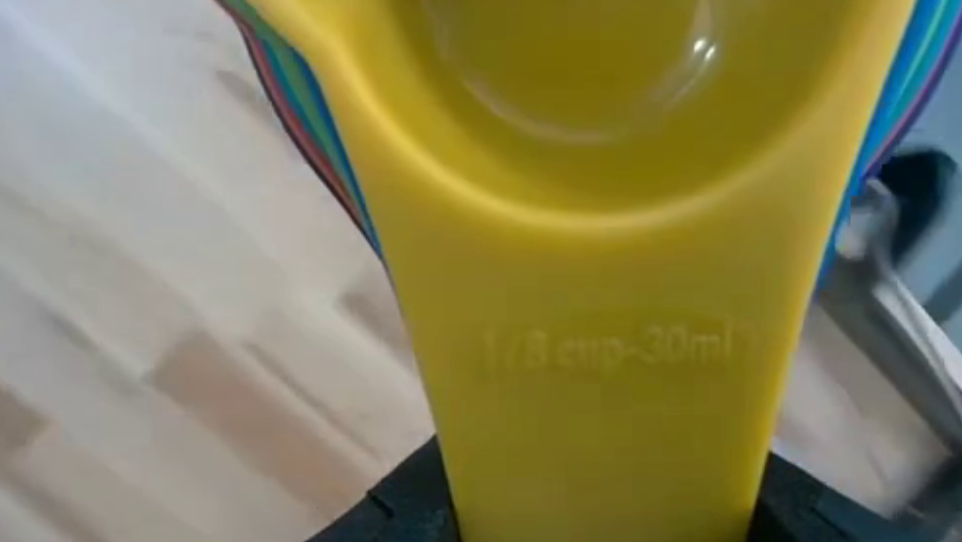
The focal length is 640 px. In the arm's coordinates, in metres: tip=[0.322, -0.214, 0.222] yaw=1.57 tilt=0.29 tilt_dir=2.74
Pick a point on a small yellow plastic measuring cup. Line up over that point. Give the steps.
Small yellow plastic measuring cup: at (605, 124)
Going straight down, the gripper lands at: (578, 438)
Offset right in the image ≈ -0.007 m (measured parallel to the ground, though from here the point appears right of the landing spot)
Offset up in the image ≈ 0.043 m
Image right, in the arm's axes = (cos(yaw), sin(yaw)) = (cos(1.57), sin(1.57)) = (0.001, 1.000)
Image up, in the arm's axes = (-sin(yaw), cos(yaw)) = (-1.000, 0.001)
Move = offset right · image right + offset up · image up = -0.007 · (0.001, 1.000) + 0.043 · (-1.000, 0.001) = (-0.043, -0.007) m
Target = tip + move = (0.322, -0.214) + (-0.043, -0.007) = (0.279, -0.221) m
Length of the move = √((-0.043)² + (-0.007)²) = 0.044 m
Lined up to begin with (within 0.02 m)? 0.044 ≥ 0.02, so no
